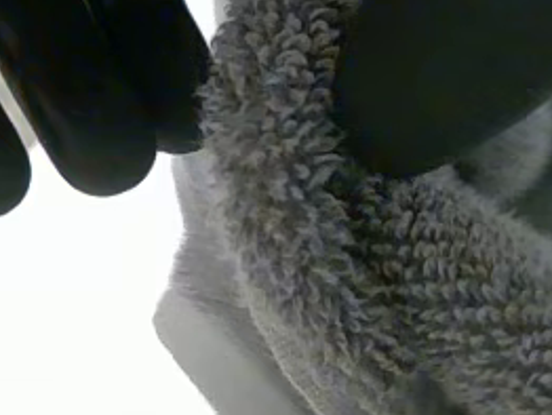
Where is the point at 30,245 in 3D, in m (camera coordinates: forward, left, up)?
(0.531, 0.162, -0.025)

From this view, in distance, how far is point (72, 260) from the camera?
460 mm

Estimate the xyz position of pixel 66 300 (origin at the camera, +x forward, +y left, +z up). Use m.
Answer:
(0.430, 0.111, -0.049)

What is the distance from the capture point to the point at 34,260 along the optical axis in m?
0.505

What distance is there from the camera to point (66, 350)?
0.390 m

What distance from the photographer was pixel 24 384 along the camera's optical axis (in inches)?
15.57

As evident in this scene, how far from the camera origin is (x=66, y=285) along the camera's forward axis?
44.4 centimetres

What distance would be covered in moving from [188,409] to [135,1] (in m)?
0.193

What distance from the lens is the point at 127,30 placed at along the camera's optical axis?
13.6cm

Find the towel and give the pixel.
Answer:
[464, 319]

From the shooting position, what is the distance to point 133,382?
1.087 ft

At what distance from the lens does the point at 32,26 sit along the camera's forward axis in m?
0.126
